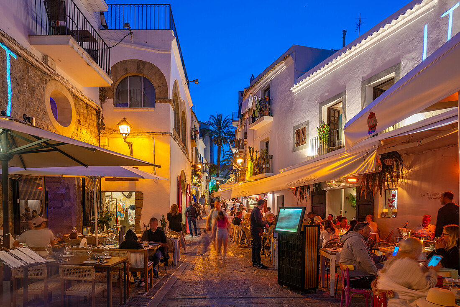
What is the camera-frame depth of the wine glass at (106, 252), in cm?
554.7
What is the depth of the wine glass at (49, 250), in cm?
548.4
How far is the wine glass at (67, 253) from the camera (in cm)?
558.6
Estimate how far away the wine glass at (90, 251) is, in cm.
569.9
